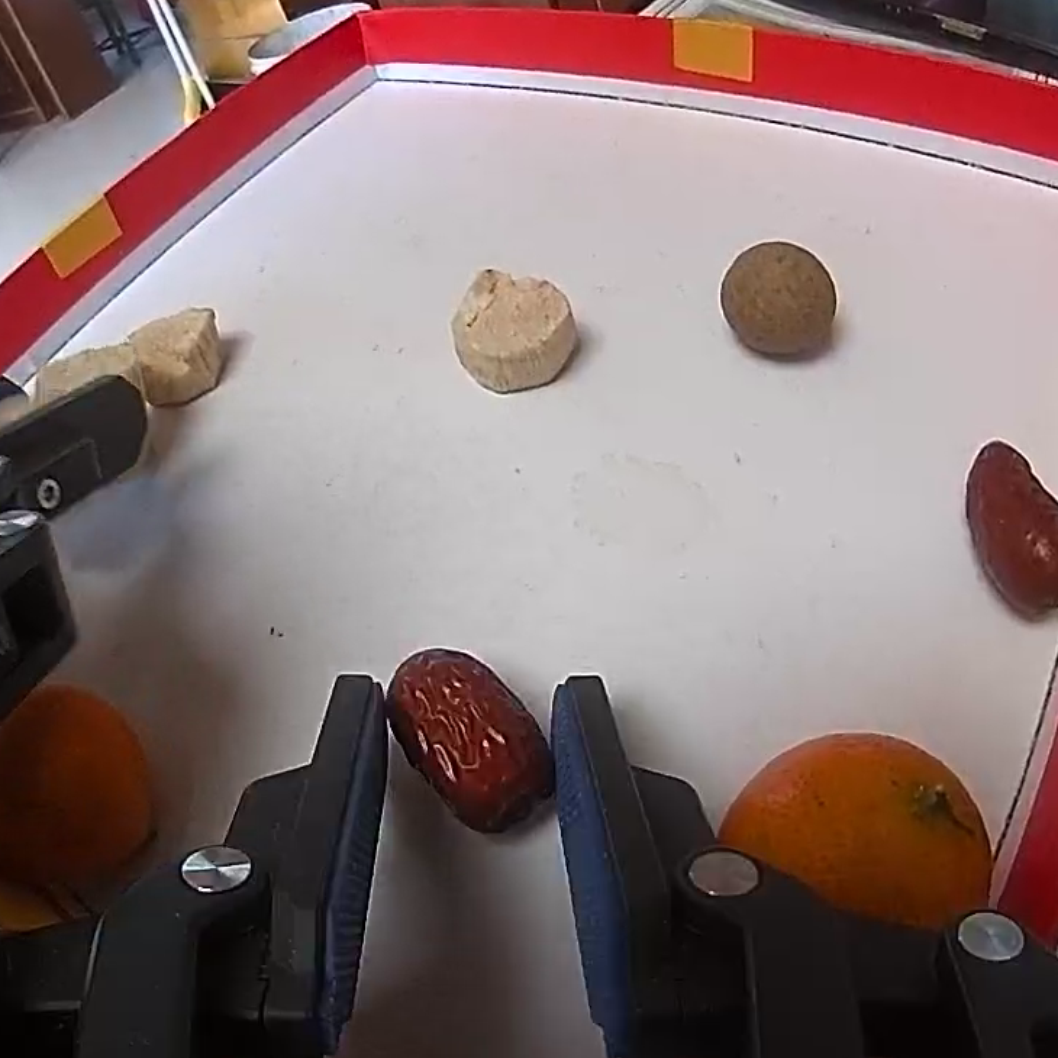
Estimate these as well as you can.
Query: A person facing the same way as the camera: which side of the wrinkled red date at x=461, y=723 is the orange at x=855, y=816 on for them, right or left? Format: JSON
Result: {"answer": "right"}
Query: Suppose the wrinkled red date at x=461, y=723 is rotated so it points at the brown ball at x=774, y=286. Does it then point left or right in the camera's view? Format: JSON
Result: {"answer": "right"}
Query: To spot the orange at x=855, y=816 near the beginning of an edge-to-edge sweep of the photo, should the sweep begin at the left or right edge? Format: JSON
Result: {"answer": "right"}
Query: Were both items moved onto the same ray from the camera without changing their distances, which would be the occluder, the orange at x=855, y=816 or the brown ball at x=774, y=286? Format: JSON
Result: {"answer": "the orange"}
